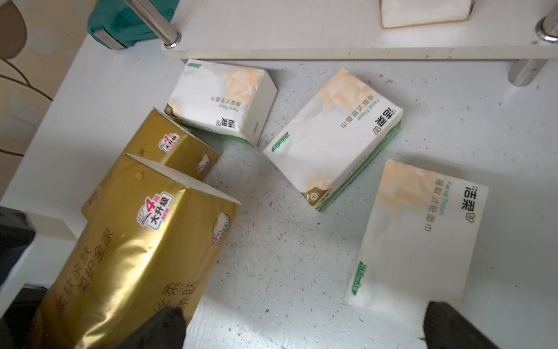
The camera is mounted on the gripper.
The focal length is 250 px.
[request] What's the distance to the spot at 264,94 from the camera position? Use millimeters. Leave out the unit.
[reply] 355
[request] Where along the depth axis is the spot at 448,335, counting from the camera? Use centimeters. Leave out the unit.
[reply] 7.4
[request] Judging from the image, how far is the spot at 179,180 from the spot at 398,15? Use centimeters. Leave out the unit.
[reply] 26.1
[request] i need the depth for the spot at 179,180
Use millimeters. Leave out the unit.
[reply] 196
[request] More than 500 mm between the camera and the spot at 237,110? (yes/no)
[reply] no
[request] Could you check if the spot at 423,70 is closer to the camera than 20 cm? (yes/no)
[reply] no
